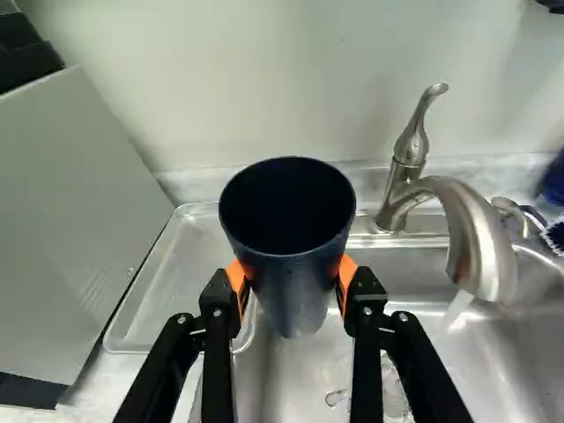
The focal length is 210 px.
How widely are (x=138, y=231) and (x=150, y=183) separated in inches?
3.93

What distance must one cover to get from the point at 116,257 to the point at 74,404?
0.687ft

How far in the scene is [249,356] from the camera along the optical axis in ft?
1.130

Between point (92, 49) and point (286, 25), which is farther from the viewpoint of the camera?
point (92, 49)

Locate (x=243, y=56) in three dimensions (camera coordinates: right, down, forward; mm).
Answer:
(-74, -260, 333)

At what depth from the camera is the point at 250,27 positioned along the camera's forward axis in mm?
306

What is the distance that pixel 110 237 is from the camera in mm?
343

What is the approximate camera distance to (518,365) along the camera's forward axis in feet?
1.314

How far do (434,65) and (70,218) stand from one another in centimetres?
58.0

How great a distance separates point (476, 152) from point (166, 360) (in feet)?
1.906

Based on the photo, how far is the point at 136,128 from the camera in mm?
431

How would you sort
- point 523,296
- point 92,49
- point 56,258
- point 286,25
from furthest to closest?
point 523,296
point 92,49
point 286,25
point 56,258

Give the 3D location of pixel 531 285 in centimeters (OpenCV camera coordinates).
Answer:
(44.7, 12.0, 37.7)

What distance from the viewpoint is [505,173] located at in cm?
42.2

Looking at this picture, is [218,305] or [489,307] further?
[489,307]

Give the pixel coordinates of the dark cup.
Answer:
(295, 295)

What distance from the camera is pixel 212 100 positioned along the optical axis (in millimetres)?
385

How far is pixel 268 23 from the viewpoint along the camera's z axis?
0.301 meters
